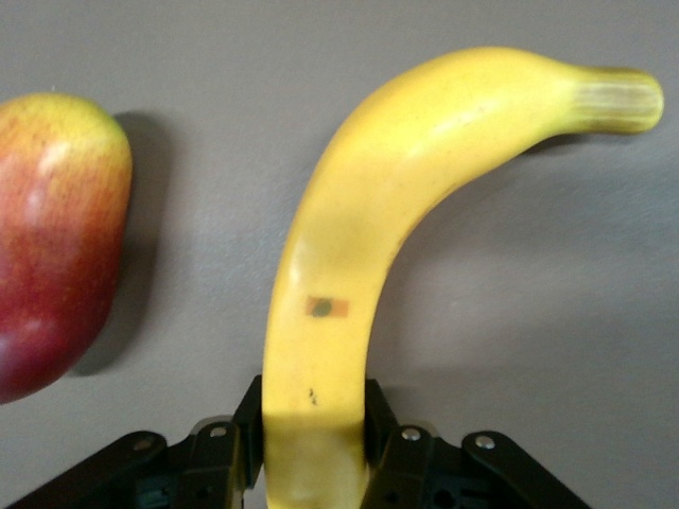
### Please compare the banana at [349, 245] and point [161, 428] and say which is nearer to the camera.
banana at [349, 245]

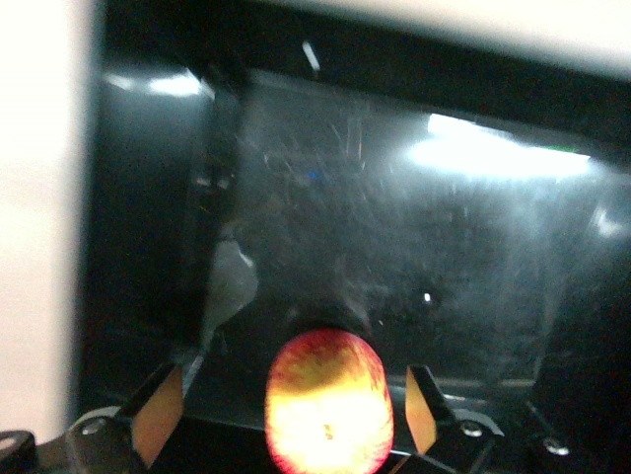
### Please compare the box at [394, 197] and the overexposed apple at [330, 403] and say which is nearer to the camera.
overexposed apple

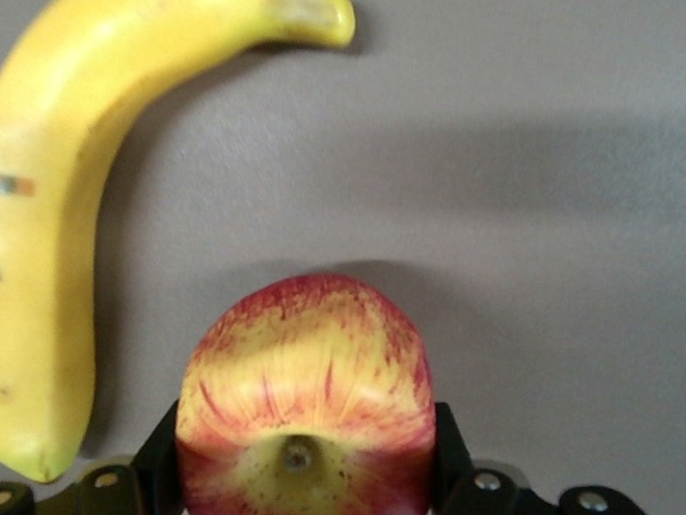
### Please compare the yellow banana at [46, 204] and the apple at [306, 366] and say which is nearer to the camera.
apple

